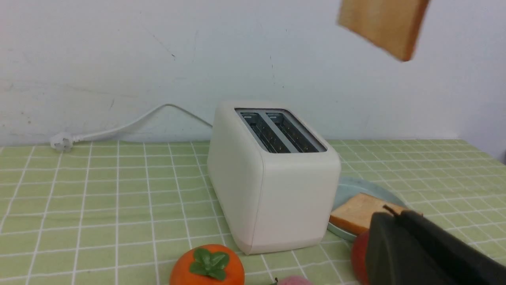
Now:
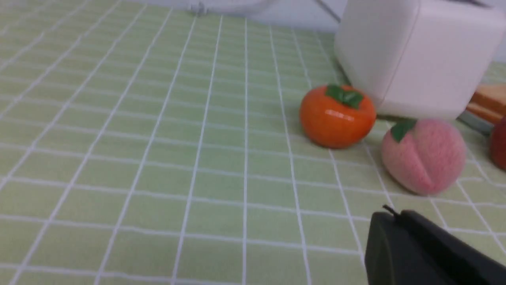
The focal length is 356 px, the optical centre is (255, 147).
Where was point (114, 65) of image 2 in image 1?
out of view
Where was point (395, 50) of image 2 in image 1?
[251, 204]
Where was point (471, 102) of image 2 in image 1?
[334, 209]
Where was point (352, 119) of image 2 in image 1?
out of view
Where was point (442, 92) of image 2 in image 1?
[301, 226]
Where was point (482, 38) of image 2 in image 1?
[323, 181]
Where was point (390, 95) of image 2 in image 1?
[256, 241]
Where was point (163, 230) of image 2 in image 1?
out of view
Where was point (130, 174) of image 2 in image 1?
out of view
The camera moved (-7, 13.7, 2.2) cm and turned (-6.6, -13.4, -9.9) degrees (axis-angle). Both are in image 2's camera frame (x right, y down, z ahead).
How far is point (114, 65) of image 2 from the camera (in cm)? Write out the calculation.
Same point in image 1: out of view, so can't triangulate
Depth by eye ≈ 49.2 cm
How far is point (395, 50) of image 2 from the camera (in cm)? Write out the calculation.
Same point in image 1: (251, 204)
Lens distortion: small
Corrected for the turn = (251, 204) rotated by (6.6, 13.4, 9.9) degrees = (328, 169)
Disparity in y = 169 − 50 = 119 px
Pixels from centre = 169 − 147 = 22 px
Depth = (focal length × move down − pixels from centre × move ahead) / disparity = (356 × 13.7 − 22 × 2.2) / 119 = (4877.2 − 48.4) / 119 = 4828.8 / 119 = 40.6 cm
